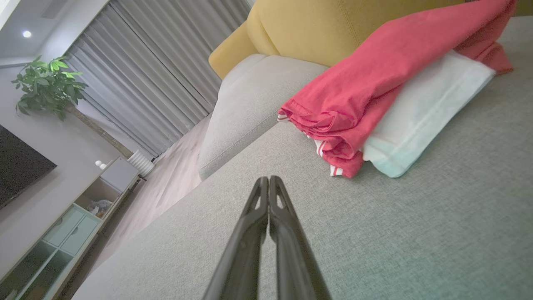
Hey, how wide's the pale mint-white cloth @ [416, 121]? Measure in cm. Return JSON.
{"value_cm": 4.8}
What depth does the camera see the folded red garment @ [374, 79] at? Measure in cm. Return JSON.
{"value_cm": 18.8}
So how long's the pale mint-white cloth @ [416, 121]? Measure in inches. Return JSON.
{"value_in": 4.9}
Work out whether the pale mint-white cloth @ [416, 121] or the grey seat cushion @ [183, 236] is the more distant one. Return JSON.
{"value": "grey seat cushion"}
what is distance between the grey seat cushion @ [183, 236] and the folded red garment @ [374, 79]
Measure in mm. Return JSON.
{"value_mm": 318}
